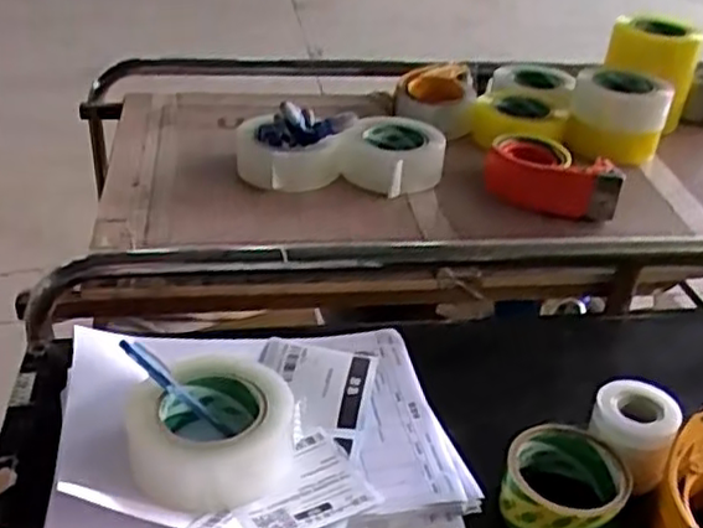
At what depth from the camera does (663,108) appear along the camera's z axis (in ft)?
3.480

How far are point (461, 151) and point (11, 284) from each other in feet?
4.898

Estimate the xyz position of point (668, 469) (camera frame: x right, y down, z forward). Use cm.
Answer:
(22.6, 14.6, 56.7)

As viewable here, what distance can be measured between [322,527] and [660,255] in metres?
0.472

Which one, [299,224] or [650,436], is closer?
[650,436]

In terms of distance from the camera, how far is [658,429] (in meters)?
0.594

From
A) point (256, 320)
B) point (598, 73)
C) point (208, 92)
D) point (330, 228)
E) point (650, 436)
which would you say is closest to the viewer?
point (650, 436)

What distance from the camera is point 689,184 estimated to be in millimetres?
1071

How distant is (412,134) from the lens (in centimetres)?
100.4

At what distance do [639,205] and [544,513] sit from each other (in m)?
0.517

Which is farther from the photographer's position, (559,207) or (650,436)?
(559,207)

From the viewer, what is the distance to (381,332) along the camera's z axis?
75.5 centimetres

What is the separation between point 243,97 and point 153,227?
420 mm

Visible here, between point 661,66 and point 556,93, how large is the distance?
6.09 inches

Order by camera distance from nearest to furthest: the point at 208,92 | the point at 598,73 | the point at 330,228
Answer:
the point at 330,228, the point at 598,73, the point at 208,92

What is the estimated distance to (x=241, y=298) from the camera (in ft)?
2.576

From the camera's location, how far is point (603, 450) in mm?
604

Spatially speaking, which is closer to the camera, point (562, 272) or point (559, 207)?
point (562, 272)

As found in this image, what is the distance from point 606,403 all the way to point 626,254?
25.7 cm

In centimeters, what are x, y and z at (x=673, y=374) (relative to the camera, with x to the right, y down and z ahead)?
(31.0, 10.7, 76.7)

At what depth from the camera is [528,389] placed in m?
0.703

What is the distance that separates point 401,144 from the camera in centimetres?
100.6

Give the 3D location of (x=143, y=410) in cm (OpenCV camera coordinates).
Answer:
(-15.8, 11.1, 60.8)
